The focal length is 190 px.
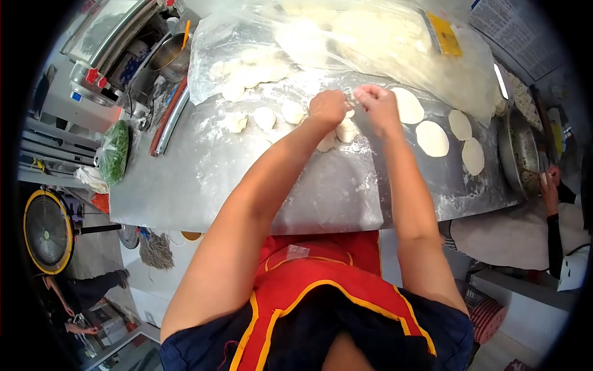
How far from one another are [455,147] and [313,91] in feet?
1.52

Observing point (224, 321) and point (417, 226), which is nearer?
point (224, 321)

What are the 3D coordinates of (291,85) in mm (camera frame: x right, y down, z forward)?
(-45, -269, 445)

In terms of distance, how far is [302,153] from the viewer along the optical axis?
0.30 m

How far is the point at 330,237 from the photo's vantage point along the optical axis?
536mm

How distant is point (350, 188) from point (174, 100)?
555 mm

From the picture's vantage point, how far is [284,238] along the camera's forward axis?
51.9 cm

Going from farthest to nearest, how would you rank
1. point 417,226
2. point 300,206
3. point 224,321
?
1. point 300,206
2. point 417,226
3. point 224,321

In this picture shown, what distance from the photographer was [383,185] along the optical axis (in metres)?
0.43

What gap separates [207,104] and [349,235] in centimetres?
55.1

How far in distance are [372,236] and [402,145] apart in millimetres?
319

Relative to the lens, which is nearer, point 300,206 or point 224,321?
point 224,321

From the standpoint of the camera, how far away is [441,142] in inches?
17.61

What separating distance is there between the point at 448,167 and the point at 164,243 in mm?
1780

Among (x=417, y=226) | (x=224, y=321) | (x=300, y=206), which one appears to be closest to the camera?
(x=224, y=321)

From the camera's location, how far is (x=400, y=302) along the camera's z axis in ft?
0.64

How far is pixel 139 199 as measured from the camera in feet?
1.34

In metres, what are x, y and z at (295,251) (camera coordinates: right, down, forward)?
(-0.027, 0.137, 0.396)

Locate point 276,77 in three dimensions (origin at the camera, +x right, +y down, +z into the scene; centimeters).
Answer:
(-8.5, -29.2, 43.8)

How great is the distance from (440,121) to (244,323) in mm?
655

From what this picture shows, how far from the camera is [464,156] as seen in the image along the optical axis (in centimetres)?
44.4

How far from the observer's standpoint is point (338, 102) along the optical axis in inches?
13.29
